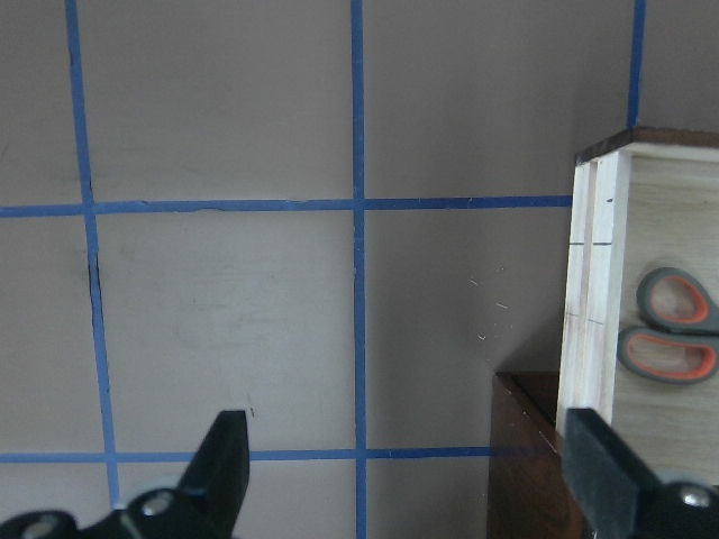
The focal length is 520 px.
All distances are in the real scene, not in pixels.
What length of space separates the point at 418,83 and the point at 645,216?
0.21 m

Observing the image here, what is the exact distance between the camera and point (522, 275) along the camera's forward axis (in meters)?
0.47

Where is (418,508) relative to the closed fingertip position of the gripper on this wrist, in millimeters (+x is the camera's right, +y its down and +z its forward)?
(39, 169, 332)

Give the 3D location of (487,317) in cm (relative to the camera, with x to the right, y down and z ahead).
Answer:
(11.2, 4.5, 47.5)

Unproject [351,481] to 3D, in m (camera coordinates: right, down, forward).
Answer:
(-0.013, 0.201, 0.490)

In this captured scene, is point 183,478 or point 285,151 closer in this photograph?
point 183,478

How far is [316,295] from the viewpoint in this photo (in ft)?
1.55

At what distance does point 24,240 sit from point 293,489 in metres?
0.34

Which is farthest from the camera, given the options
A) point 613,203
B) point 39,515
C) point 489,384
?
point 489,384

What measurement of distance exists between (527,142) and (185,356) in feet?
1.20

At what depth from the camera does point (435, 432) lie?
0.49 m

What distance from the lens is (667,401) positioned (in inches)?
16.00

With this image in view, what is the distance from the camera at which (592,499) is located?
0.420 feet

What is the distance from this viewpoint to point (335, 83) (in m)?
0.46

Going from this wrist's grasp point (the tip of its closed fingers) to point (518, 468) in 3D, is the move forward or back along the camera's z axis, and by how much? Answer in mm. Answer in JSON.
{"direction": "forward", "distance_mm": 267}

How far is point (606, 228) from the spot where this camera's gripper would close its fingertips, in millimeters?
262

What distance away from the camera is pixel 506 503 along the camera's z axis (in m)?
0.45

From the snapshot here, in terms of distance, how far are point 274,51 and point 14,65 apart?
0.758 feet

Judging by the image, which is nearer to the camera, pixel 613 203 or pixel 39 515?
pixel 39 515

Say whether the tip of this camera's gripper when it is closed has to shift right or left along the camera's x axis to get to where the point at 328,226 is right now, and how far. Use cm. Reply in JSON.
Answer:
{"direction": "left", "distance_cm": 4.4}

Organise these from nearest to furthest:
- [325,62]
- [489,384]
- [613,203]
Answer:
[613,203], [325,62], [489,384]

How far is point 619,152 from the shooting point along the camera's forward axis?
34.6cm

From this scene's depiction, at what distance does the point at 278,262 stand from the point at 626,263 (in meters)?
0.29

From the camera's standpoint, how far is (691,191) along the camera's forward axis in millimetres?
387

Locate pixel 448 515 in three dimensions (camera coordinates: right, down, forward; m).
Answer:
(0.080, 0.236, 0.494)

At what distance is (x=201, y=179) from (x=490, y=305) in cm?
28.4

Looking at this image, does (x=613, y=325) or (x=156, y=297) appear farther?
(x=156, y=297)
